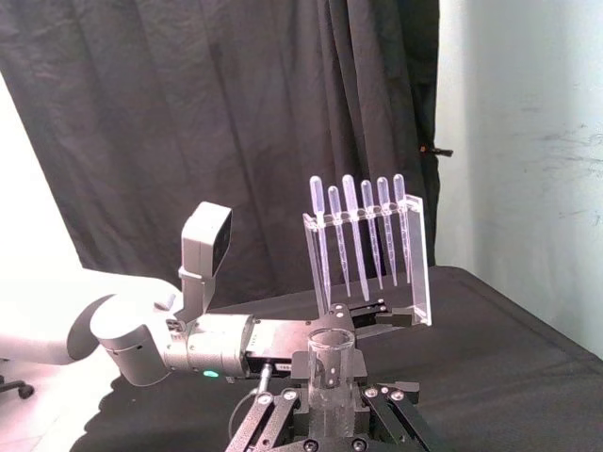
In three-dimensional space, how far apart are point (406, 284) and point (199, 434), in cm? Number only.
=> 44.8
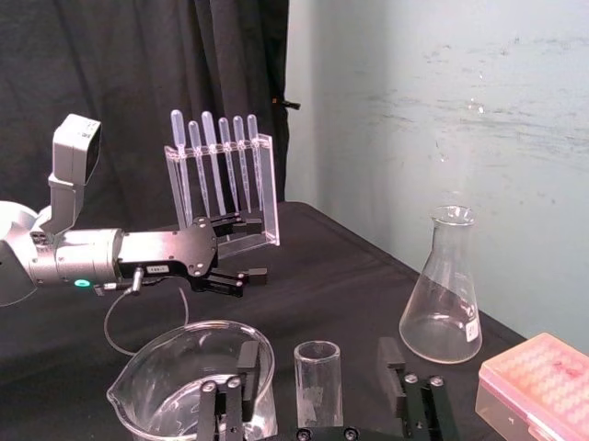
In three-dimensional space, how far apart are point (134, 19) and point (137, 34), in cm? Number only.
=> 3.8
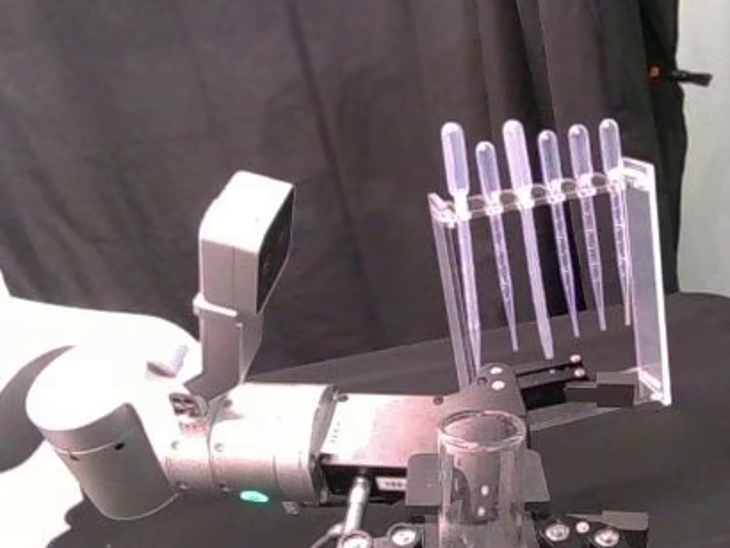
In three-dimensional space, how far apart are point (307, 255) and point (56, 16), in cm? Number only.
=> 59.2
